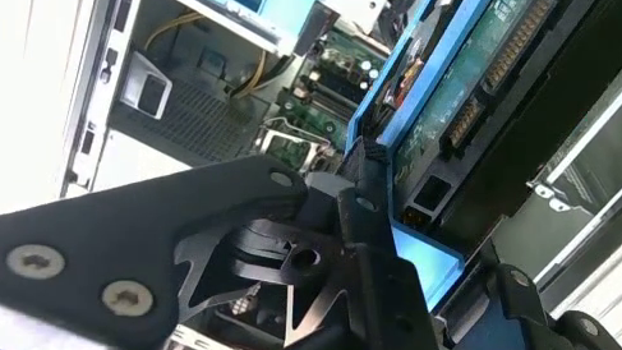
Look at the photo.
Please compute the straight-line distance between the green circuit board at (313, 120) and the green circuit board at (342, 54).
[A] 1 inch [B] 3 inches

B

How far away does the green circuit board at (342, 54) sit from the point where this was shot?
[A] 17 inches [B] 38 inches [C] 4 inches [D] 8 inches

A

